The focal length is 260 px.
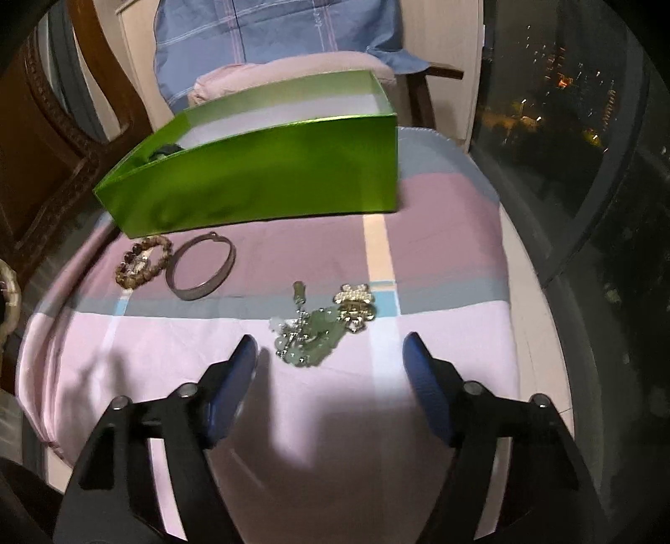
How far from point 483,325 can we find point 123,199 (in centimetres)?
29.0

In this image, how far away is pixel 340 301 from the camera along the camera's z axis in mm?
129

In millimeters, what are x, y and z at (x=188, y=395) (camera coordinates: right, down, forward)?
(-46, 40, 68)

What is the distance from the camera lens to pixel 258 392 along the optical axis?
0.116 metres

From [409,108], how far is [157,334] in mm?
1144

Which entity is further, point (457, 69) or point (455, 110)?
point (455, 110)

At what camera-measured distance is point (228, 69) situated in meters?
0.434

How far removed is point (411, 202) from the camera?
182 millimetres

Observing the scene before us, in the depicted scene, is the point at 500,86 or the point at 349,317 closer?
the point at 349,317

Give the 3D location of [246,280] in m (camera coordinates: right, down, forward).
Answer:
(-0.054, 0.005, 0.160)

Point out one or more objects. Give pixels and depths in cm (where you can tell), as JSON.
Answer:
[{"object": "green box", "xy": [259, 188], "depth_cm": 16.7}, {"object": "metal bangle", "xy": [201, 268]}, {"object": "wooden bead bracelet", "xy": [144, 261]}]

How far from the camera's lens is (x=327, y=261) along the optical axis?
0.161 metres

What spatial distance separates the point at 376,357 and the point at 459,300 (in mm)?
56

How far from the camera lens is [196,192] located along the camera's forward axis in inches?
6.67

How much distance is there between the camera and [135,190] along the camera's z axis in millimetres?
164

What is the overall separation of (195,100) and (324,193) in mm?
409

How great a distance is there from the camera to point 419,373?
92 mm

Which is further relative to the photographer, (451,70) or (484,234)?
(451,70)
